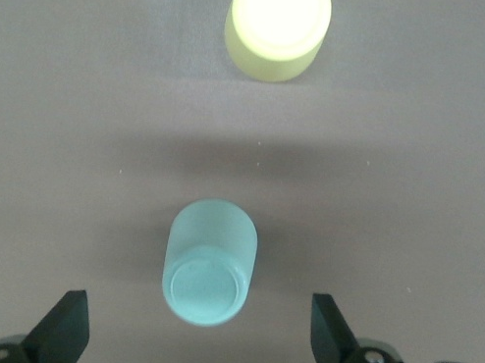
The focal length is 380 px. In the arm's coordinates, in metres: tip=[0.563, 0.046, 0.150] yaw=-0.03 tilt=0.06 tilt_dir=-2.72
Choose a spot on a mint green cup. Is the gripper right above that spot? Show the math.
Mint green cup: pixel (207, 266)
Spot straight below the gripper: (219, 229)
Error right in the picture ≈ -0.006 m
Error up in the picture ≈ -0.015 m
Picture right, in the arm's axes = (cos(yaw), sin(yaw)) = (cos(-0.03), sin(-0.03)) = (1.000, -0.030)
Picture up, in the arm's axes = (-sin(yaw), cos(yaw)) = (0.030, 1.000)
Move = error right * picture right + error up * picture up = -0.006 * (1.000, -0.030) + (-0.015) * (0.030, 1.000) = (-0.006, -0.015) m
Target = tip + move = (0.563, 0.046) + (-0.006, -0.015) = (0.557, 0.031) m
Length of the move = sqrt((-0.006)^2 + (-0.015)^2) = 0.016 m
Lined up (within 0.02 m)? 0.016 < 0.02, so yes
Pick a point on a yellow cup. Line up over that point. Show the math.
Yellow cup: pixel (277, 18)
Spot straight below the gripper: (219, 229)
Error right in the picture ≈ 0.036 m
Error up in the picture ≈ 0.133 m
Picture right, in the arm's axes = (cos(yaw), sin(yaw)) = (cos(-0.03), sin(-0.03)) = (1.000, -0.030)
Picture up, in the arm's axes = (-sin(yaw), cos(yaw)) = (0.030, 1.000)
Move = error right * picture right + error up * picture up = 0.036 * (1.000, -0.030) + 0.133 * (0.030, 1.000) = (0.040, 0.132) m
Target = tip + move = (0.563, 0.046) + (0.040, 0.132) = (0.603, 0.178) m
Length of the move = sqrt(0.040^2 + 0.132^2) = 0.138 m
Lined up before moving (within 0.02 m)? 0.138 >= 0.02, so no
